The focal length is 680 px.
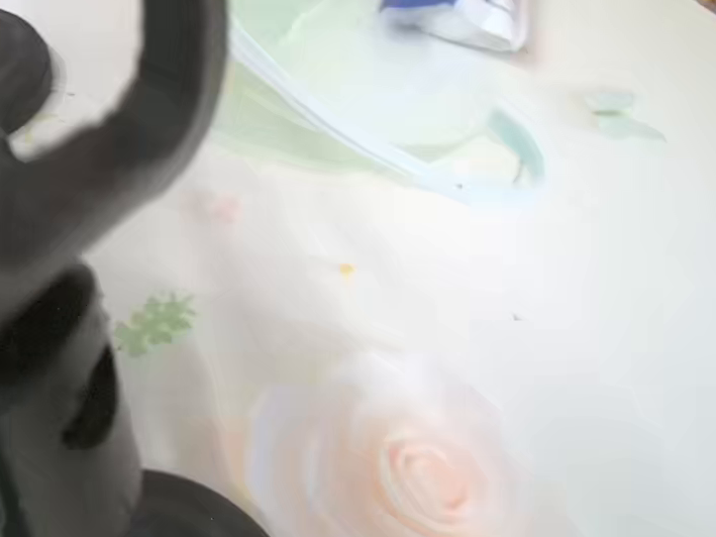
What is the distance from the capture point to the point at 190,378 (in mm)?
254

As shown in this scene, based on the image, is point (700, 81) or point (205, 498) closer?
point (205, 498)

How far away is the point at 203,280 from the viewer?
0.930 feet

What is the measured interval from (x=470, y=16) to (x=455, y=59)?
0.023 metres

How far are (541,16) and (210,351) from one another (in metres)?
0.319

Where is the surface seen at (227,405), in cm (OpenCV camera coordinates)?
(-4.9, 4.7, 25.1)

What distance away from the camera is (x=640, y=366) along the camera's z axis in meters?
0.302

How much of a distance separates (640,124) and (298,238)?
20.8 centimetres

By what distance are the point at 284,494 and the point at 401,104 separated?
219 mm

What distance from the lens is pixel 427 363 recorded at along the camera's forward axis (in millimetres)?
281

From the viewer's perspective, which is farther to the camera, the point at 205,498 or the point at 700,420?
the point at 700,420

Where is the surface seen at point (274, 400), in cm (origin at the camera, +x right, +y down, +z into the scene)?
(-3.3, 4.5, 25.6)

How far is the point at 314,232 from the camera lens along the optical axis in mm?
312

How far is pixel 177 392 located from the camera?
0.249m

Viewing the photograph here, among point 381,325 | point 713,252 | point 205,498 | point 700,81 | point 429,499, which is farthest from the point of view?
point 700,81

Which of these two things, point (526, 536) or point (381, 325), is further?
point (381, 325)

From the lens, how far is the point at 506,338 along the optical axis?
0.974ft

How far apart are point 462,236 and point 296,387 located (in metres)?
0.111

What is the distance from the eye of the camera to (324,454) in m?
0.248

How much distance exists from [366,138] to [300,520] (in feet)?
0.628

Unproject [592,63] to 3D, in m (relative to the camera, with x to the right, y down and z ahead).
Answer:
(0.131, -0.114, 0.436)

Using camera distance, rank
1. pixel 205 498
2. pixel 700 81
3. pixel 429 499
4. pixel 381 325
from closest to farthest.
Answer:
pixel 205 498 < pixel 429 499 < pixel 381 325 < pixel 700 81

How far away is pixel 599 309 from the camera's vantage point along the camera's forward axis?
12.50 inches
